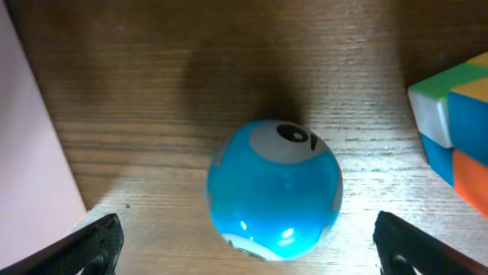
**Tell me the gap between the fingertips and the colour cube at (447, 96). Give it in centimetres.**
9.4

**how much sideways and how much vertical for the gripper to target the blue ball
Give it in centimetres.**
right 1.2, up 2.1

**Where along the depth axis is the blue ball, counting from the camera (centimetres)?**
8.8

